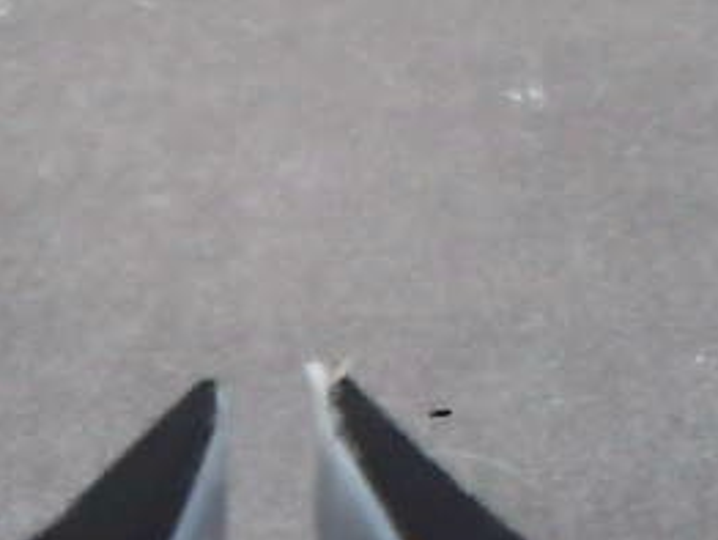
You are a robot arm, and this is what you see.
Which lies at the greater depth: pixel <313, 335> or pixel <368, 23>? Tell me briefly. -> Pixel <368, 23>.
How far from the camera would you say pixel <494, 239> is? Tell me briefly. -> Roughly 34.6cm from the viewpoint.
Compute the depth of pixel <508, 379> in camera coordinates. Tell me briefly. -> Approximately 30.4cm.
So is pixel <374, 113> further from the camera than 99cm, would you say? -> no
